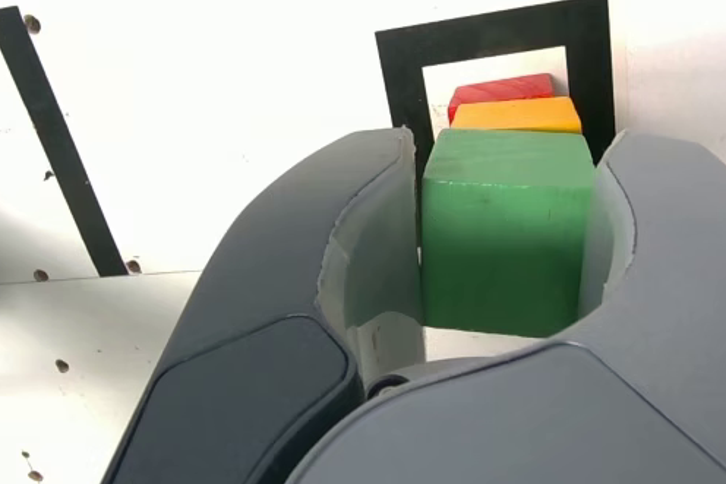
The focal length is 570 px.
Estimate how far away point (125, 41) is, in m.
0.270
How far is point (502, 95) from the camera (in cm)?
23.2
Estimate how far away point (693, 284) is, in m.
0.069
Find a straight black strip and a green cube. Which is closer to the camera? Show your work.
Straight black strip: at (56, 133), depth ≈ 29.6 cm
Green cube: at (508, 227), depth ≈ 11.6 cm
Comparison: 11.6 < 29.6
Closer to the camera: green cube
